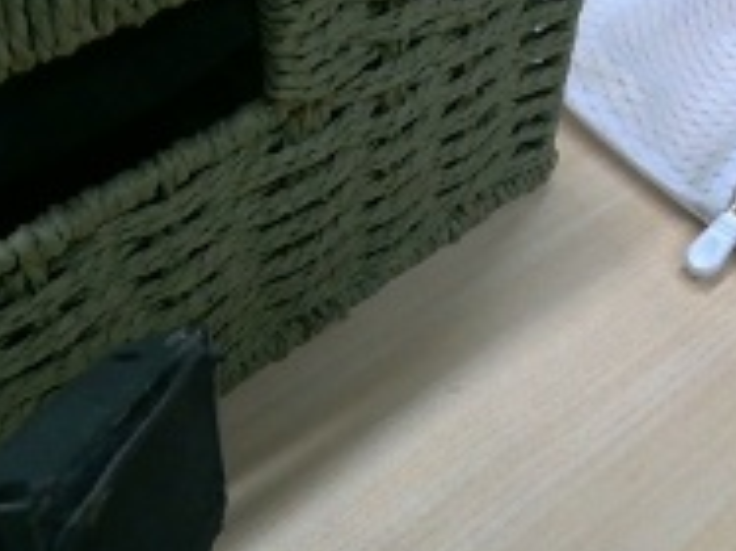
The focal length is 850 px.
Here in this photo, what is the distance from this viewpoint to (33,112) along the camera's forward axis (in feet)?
0.436

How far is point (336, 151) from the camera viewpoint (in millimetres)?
175

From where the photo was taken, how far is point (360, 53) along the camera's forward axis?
0.161m

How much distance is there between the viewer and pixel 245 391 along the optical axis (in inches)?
7.98

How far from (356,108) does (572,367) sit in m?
0.085

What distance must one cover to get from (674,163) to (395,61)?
11.4 cm

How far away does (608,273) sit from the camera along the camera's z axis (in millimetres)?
225

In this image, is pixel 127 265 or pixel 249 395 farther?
pixel 249 395

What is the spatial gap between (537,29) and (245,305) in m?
0.091

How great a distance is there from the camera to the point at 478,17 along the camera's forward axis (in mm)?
177

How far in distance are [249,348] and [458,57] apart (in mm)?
79

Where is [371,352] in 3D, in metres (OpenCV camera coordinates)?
(0.002, 0.019, 0.210)

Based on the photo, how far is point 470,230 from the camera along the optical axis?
233mm

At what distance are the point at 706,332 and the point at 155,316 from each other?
13.6cm

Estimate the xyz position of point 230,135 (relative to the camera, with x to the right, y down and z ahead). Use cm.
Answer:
(-2.3, -2.4, 15.4)

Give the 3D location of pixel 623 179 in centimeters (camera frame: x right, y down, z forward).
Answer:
(7.6, -2.9, 24.7)

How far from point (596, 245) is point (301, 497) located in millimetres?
106

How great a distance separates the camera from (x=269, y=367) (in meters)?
0.207

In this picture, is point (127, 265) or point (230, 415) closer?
point (127, 265)

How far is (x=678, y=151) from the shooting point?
247mm

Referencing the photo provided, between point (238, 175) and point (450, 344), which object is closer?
point (238, 175)
